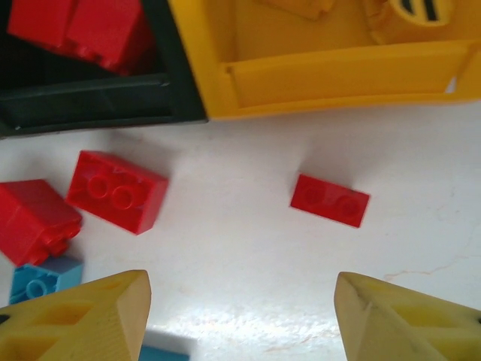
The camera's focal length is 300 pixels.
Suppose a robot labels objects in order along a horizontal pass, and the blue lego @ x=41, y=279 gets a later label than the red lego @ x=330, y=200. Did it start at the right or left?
right
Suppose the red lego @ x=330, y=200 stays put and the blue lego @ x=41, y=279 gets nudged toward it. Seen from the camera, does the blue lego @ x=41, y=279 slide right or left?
right
